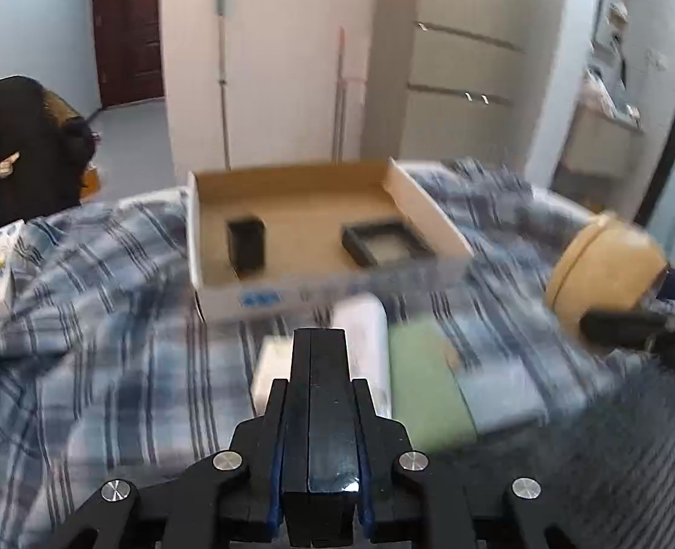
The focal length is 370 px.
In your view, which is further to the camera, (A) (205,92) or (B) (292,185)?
(A) (205,92)

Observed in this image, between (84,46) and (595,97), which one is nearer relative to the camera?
(595,97)

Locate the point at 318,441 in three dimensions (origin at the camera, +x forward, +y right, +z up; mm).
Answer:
(83, -4, -40)

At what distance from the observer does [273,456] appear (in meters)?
0.075

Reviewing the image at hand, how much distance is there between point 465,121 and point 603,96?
95.9 cm

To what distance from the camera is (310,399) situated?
0.325ft

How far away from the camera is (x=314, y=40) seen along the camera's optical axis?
143.7cm

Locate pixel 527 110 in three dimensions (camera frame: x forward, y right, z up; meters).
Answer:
(1.558, 0.960, 0.828)

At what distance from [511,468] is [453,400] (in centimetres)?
6.1

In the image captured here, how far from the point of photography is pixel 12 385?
7.35 inches

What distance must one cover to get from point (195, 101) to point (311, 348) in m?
1.702

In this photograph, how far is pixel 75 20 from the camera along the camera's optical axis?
2.315 meters

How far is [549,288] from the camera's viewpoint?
16.8 cm

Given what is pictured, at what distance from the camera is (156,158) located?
7.431ft

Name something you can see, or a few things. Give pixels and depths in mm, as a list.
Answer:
- open cardboard box (320, 224): 389 mm
- small black box (247, 243): 298 mm
- bed (78, 309): 251 mm

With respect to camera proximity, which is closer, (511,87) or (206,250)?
(206,250)

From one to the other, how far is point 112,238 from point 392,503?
358mm

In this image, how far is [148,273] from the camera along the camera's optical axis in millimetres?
304
